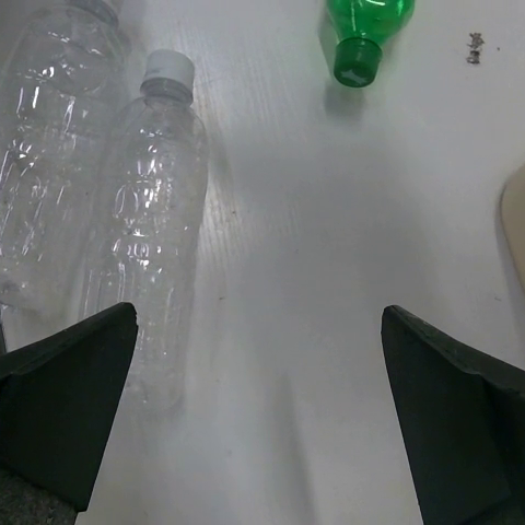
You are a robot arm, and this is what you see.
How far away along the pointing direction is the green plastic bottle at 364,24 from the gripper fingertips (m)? 0.227 m
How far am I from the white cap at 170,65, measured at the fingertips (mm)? 185 mm
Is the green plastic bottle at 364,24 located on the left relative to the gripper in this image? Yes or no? no
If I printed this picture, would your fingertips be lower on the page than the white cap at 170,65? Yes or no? yes
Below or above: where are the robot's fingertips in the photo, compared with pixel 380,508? above
